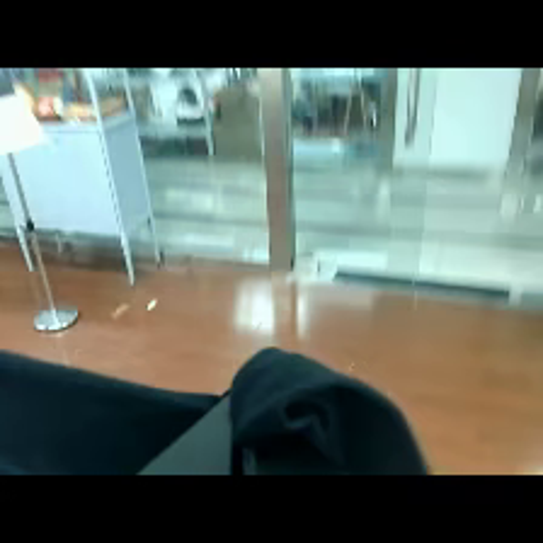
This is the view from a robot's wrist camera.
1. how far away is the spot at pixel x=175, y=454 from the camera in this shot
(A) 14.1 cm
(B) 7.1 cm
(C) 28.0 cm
(A) 14.1 cm
